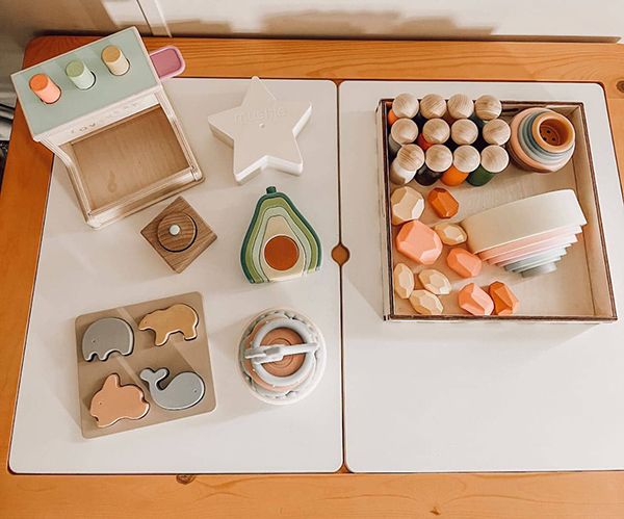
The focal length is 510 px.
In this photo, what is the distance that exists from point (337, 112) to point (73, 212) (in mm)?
454

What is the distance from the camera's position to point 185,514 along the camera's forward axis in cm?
71

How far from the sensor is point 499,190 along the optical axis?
0.82 m

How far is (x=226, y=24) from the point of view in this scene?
883mm

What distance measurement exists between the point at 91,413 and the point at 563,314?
2.31 feet

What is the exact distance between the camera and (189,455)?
2.37 ft

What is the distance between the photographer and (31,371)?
2.44ft

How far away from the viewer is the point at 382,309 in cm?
78

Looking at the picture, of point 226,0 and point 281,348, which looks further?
point 226,0

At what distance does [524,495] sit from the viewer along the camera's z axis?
0.73m

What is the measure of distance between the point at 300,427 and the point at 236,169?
392 mm

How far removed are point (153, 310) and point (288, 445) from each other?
278 millimetres

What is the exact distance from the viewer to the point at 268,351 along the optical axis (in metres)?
0.68

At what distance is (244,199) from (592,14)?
662 mm

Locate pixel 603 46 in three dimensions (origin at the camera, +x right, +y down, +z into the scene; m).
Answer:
(0.51, -0.38, 0.90)

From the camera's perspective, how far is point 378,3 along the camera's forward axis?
840 millimetres

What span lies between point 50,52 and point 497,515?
3.34ft

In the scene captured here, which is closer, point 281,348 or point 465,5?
point 281,348

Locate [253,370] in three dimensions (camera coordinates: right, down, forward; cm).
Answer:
(-8, 15, 71)

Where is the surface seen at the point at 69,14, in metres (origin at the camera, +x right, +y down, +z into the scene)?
(-0.41, -0.41, 0.86)
